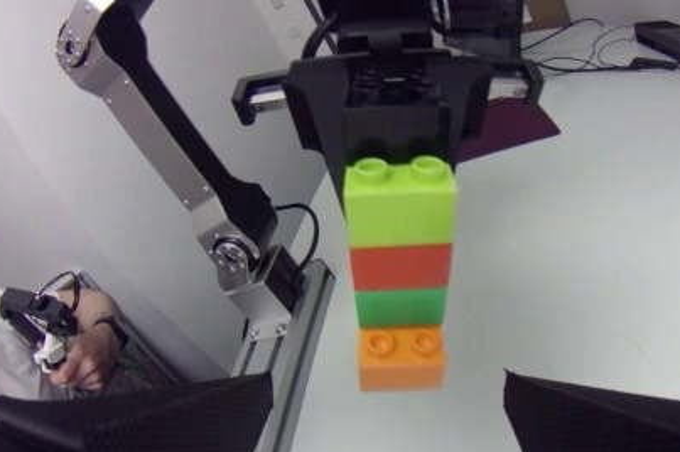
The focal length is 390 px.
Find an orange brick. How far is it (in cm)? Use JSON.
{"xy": [392, 269], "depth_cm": 11.5}
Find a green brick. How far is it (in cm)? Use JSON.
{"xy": [399, 194], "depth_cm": 10.2}
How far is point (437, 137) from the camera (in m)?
0.107
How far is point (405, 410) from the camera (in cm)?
31.6
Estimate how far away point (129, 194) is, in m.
1.064
